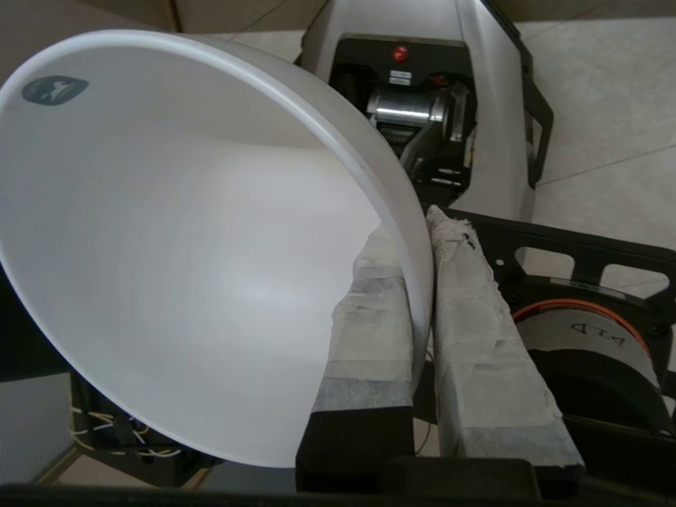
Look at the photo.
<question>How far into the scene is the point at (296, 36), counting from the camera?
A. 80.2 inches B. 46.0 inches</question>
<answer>B.</answer>
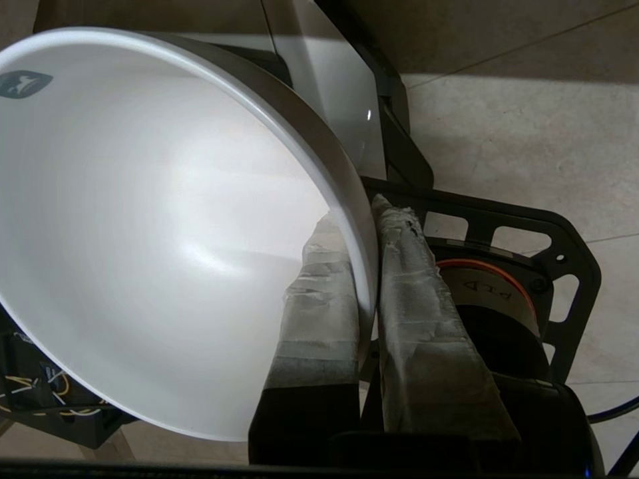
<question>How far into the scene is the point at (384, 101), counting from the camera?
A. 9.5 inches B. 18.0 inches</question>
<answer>B.</answer>
